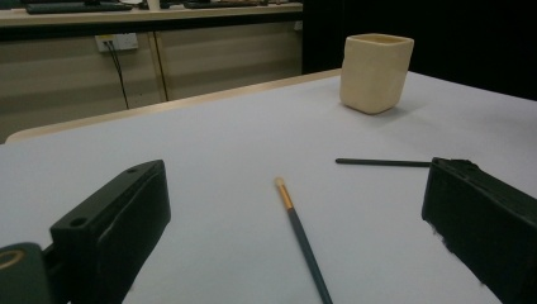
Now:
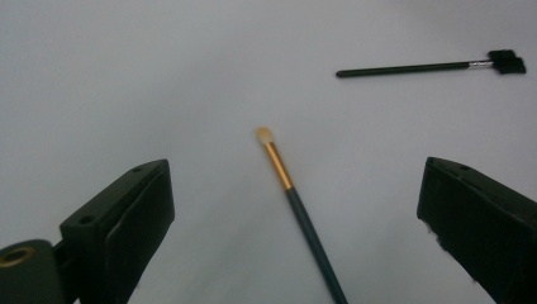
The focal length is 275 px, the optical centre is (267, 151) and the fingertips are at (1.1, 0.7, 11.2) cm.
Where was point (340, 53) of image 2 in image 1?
[338, 152]
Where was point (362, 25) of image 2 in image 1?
[356, 140]
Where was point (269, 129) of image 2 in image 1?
[282, 178]
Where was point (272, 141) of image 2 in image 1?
[284, 184]
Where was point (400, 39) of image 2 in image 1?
[383, 149]
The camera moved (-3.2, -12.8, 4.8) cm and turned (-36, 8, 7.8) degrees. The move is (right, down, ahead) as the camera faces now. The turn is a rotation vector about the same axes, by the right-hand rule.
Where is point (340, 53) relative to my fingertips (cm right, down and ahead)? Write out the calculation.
In image 1: (338, 152)
Lens distortion: small
With the camera's turn undone = (338, 152) rotated by (36, -8, -7.8) degrees = (295, -54)
Disparity in y = -54 - 53 = -107 px
Pixels from centre = -54 - 151 = -205 px
Depth = (focal length · move down - pixels from centre · move ahead) / disparity = (275 · (-12.8) - (-205) · 4.8) / (-107) = (-3520 - (-984)) / (-107) = -2536 / (-107) = 23.7 cm
Right of the camera = (x - centre x) · depth / focal length = (340 - 267) · 23.7 / 275 = 6.3 cm
Down from the camera = (y - centre y) · depth / focal length = (53 - 151) · 23.7 / 275 = -8.4 cm
From the fingertips = (right, down, depth) - fingertips = (6.3, -8.4, 23.7) - (1.1, 0.7, 11.2) = (5.2, -9.1, 12.5) cm
Between the fingers? no
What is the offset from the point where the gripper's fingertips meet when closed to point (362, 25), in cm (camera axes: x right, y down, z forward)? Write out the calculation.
In image 1: (356, 140)
Lens distortion: small
With the camera's turn undone = (356, 140) rotated by (36, -8, -7.8) degrees = (316, -75)
Disparity in y = -75 - 25 = -100 px
Pixels from centre = -75 - 151 = -226 px
Depth = (focal length · move down - pixels from centre · move ahead) / disparity = (275 · (-12.8) - (-226) · 4.8) / (-100) = (-3520 - (-1084.8)) / (-100) = -2435.2 / (-100) = 24.4 cm
Right of the camera = (x - centre x) · depth / focal length = (362 - 267) · 24.4 / 275 = 8.4 cm
Down from the camera = (y - centre y) · depth / focal length = (25 - 151) · 24.4 / 275 = -11.2 cm
From the fingertips = (right, down, depth) - fingertips = (8.4, -11.2, 24.4) - (1.1, 0.7, 11.2) = (7.3, -11.9, 13.2) cm
Between the fingers? no
